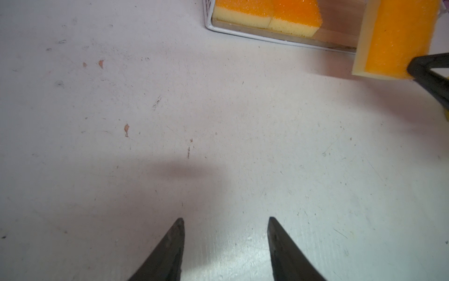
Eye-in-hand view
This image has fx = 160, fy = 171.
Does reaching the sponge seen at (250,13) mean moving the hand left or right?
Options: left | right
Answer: right
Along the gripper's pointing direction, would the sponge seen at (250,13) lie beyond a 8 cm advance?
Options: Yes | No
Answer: Yes
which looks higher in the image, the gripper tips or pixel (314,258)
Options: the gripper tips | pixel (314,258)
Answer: the gripper tips
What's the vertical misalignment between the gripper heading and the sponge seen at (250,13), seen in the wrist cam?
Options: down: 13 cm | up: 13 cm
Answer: up: 13 cm
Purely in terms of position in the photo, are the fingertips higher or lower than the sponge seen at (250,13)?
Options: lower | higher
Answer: lower
